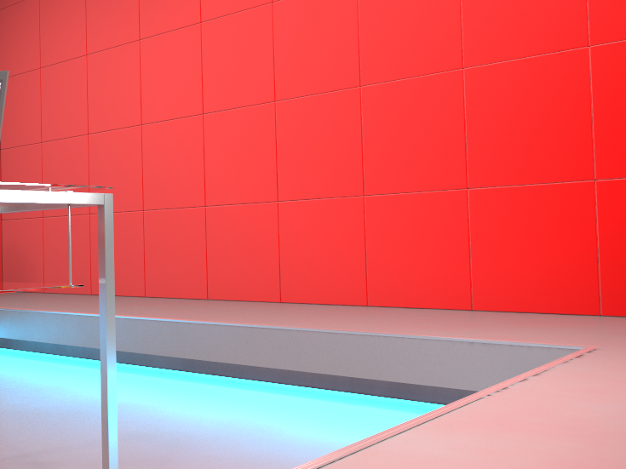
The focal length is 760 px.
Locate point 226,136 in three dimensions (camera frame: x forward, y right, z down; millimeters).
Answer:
(3934, -456, -514)

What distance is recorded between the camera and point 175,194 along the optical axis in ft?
13.7

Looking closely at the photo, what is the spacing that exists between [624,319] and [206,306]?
183cm

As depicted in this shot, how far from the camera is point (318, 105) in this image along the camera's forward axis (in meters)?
3.58

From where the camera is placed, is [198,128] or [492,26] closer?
[492,26]

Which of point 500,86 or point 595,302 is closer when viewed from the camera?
point 595,302

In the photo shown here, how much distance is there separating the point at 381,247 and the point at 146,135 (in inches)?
66.3

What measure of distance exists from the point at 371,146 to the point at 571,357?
170 cm

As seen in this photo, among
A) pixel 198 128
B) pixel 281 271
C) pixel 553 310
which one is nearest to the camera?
pixel 553 310

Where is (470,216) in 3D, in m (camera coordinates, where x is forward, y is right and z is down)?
(3.14, 0.64, -0.07)

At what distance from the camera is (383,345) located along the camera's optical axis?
246 cm

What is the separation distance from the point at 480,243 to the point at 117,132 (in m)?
2.37

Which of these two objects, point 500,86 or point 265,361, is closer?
point 265,361

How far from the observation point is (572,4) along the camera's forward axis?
9.47 feet

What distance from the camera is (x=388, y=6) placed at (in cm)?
335

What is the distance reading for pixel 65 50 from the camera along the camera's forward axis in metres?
4.75

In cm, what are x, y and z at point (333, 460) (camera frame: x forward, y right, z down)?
(107, 3, 32)

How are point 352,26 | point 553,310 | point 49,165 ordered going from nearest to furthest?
point 553,310, point 352,26, point 49,165

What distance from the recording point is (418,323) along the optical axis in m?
2.73

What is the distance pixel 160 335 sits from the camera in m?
3.09

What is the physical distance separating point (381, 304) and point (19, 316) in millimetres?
1794

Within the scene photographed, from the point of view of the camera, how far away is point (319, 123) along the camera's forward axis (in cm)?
358

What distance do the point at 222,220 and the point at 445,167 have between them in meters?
1.29
